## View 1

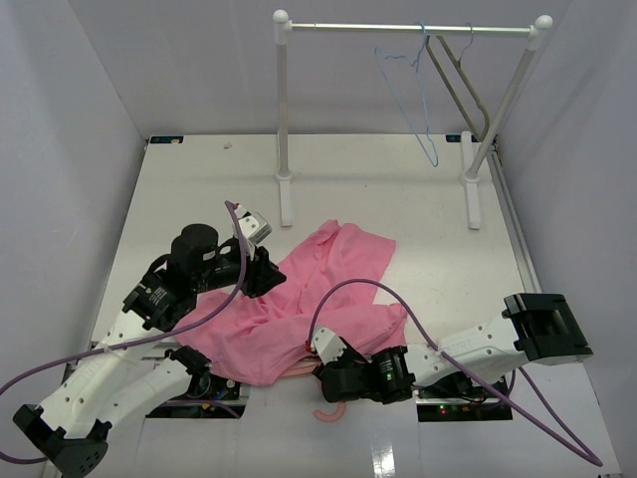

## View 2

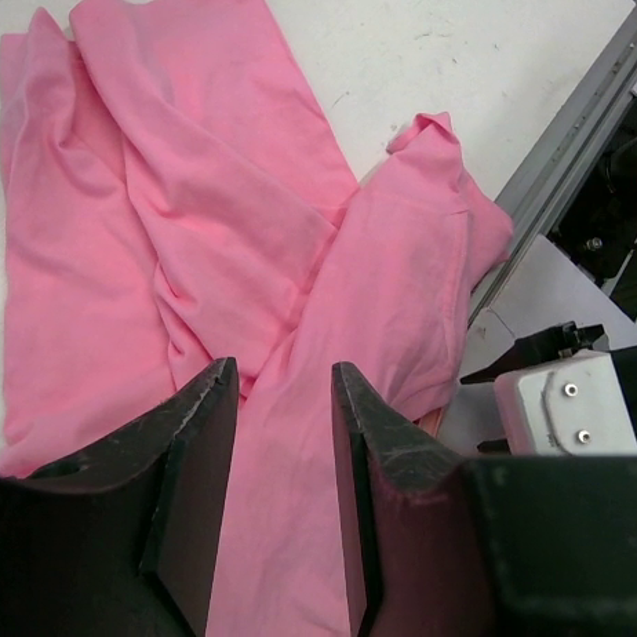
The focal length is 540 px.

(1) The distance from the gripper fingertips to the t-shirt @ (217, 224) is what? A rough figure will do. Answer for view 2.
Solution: 251 millimeters
